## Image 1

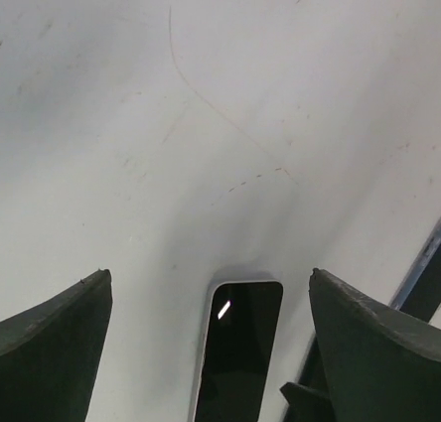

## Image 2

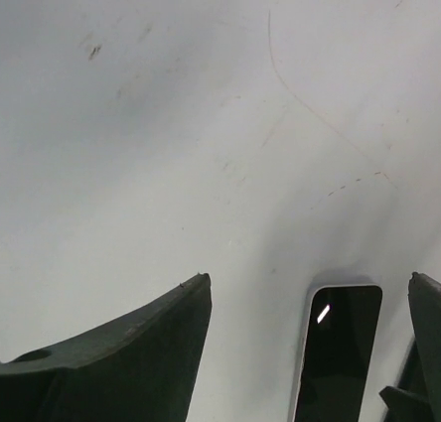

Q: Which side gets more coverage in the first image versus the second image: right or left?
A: right
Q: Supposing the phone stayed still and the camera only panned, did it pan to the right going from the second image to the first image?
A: yes
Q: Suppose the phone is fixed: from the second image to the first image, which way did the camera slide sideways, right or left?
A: right
